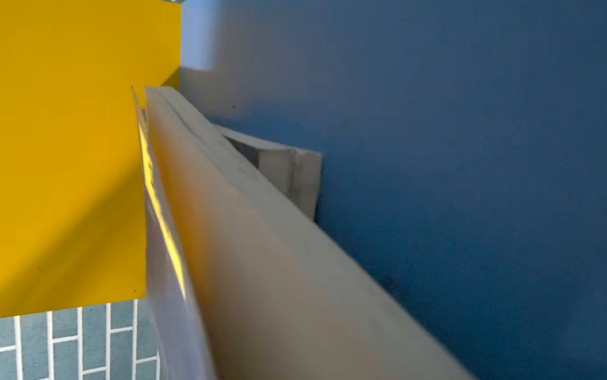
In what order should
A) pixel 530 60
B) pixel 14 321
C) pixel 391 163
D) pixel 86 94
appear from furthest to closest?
pixel 14 321, pixel 86 94, pixel 391 163, pixel 530 60

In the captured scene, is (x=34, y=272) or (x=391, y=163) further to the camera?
(x=34, y=272)

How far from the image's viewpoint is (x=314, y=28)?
0.399 feet

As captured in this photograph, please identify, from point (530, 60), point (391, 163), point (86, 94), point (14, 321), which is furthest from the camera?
point (14, 321)

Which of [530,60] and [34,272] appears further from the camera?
[34,272]

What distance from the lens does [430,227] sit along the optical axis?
0.09 metres

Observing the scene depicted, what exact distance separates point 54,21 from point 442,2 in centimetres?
23.3

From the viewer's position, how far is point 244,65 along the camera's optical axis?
16.8 cm

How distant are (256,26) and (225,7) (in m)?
0.04

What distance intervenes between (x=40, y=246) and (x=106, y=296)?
5.6 cm

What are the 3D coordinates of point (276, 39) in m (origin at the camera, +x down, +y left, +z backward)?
(-0.051, 0.010, -0.142)

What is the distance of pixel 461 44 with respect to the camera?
79mm

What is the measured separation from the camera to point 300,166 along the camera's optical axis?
0.12m

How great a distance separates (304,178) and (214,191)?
0.03 m

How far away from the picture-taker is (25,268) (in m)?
0.24

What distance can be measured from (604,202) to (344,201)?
5.9 cm

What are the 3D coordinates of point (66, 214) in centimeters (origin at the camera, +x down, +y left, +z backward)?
(1.6, 15.8, -24.4)

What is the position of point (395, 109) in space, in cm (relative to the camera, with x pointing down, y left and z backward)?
(-1.8, -2.1, -9.4)

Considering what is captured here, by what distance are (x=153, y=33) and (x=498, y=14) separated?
234 mm

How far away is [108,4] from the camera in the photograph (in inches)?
9.19

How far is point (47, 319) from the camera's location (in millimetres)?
541

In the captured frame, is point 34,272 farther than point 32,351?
No

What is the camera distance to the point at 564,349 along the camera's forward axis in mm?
66
